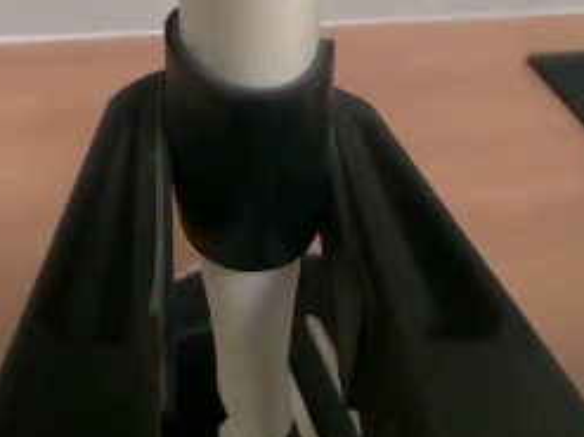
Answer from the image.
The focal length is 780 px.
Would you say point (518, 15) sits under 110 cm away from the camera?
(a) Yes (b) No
a
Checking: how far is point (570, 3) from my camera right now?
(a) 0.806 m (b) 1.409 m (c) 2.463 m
a
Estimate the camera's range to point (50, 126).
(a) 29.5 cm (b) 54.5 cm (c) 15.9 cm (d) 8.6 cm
b
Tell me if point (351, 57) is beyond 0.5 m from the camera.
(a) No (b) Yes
b
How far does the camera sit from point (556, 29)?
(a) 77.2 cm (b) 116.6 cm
a
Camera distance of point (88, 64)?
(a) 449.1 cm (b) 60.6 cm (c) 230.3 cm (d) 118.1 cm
b
